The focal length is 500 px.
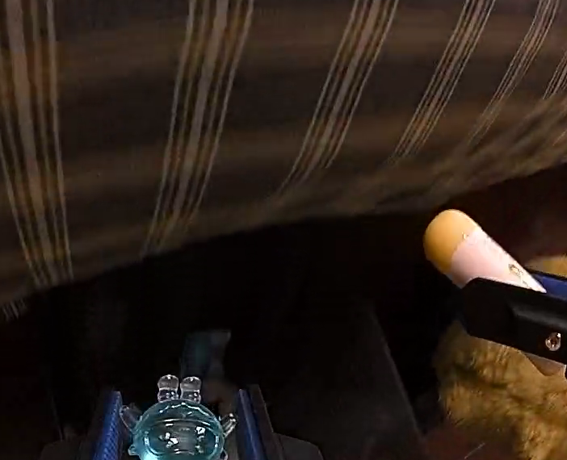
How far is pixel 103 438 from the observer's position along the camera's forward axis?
89 millimetres

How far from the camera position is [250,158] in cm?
13.3

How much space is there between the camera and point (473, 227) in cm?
16.3

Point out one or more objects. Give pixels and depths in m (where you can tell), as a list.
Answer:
- blue charm (179, 444): 0.108 m
- dark container (246, 339)

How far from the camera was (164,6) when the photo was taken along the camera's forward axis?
0.08 metres

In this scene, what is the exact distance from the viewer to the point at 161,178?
4.86 inches

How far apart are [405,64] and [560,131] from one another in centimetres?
15.9

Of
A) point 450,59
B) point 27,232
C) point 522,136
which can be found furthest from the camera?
point 522,136

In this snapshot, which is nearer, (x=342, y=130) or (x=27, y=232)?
(x=27, y=232)

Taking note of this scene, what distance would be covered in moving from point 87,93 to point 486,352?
37.5 cm

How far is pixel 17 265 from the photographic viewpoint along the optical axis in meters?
0.13

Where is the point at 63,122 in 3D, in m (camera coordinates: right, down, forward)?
(-0.044, -0.023, 0.093)

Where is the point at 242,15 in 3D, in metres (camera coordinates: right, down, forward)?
(-0.007, -0.043, 0.094)

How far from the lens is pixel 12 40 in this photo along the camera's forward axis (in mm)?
73

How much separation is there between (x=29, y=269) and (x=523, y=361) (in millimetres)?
354

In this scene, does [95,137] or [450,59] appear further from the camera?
[450,59]

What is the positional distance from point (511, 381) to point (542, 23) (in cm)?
29.6

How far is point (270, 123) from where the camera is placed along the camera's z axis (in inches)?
4.91
